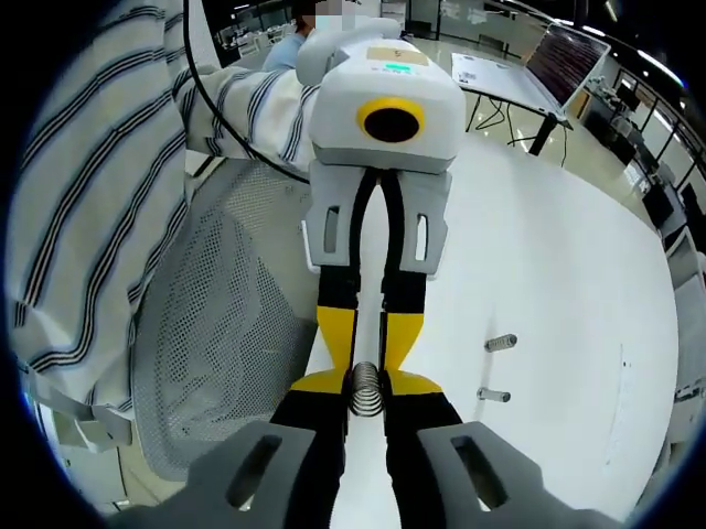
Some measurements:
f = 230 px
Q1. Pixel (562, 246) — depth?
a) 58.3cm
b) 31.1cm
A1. b) 31.1cm

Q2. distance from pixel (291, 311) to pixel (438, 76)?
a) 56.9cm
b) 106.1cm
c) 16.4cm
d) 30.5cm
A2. d) 30.5cm

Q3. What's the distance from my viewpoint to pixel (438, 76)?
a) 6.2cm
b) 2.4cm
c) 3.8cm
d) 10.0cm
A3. a) 6.2cm

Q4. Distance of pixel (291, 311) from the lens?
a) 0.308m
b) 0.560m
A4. a) 0.308m

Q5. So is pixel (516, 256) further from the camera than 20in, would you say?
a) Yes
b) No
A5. b) No

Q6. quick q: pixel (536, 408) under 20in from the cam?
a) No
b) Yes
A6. b) Yes

